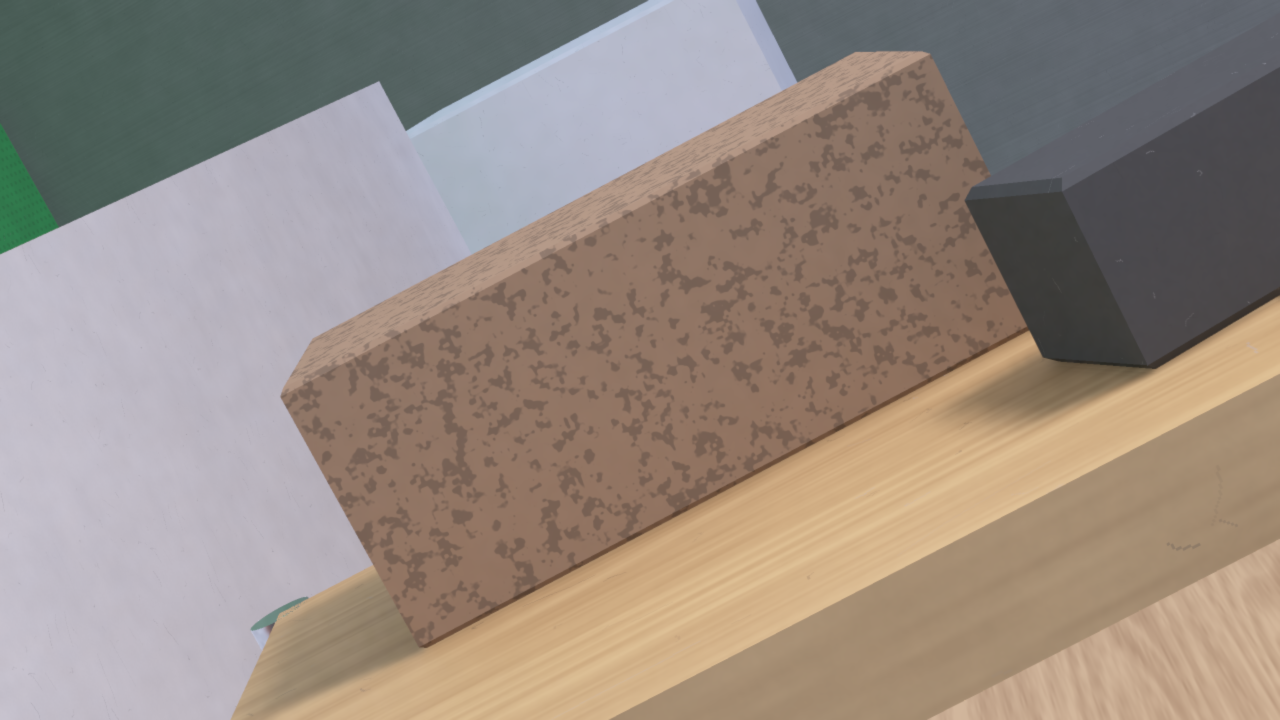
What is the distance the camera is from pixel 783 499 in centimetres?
29.9

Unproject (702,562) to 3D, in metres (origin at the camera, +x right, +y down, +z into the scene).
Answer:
(0.008, 0.025, 0.289)

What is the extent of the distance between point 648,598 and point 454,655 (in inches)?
1.37

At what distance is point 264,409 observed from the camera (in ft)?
4.261

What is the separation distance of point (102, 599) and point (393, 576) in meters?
0.687

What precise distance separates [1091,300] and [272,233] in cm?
124.4

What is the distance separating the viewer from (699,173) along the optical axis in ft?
1.028

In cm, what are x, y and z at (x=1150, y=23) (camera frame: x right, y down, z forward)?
(81.2, -53.5, 378.8)

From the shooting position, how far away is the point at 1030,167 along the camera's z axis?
0.930ft

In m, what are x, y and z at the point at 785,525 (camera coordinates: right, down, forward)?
(0.017, 0.020, 0.286)

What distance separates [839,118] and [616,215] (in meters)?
0.032

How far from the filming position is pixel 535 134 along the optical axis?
211.2cm

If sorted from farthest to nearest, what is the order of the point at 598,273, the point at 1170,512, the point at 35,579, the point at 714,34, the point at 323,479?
the point at 714,34 → the point at 323,479 → the point at 35,579 → the point at 598,273 → the point at 1170,512

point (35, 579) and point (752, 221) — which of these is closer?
point (752, 221)

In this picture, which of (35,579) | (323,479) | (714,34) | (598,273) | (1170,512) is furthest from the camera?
(714,34)

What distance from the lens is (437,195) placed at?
2.034 m

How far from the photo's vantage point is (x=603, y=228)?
313 millimetres

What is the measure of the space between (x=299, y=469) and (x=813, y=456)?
1017 mm

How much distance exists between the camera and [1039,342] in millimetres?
294

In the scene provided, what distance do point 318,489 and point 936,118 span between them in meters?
1.036

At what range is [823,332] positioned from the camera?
317 mm

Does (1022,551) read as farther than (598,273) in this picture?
No
